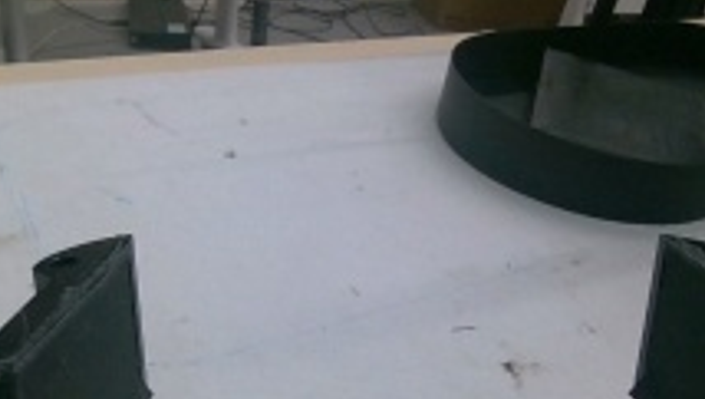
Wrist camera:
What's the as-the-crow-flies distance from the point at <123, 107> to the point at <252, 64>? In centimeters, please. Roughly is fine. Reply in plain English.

The direct distance between the point at <123, 107> and the point at <252, 64> works out to 9 cm.

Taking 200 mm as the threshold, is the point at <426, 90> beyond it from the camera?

Yep.

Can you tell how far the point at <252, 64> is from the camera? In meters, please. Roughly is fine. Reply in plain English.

The camera sees the point at <252, 64> at a depth of 0.41 m.

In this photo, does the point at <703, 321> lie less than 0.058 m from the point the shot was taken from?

Nope.

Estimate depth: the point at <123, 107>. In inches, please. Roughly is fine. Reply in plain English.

The distance between the lens and the point at <123, 107> is 13 in.

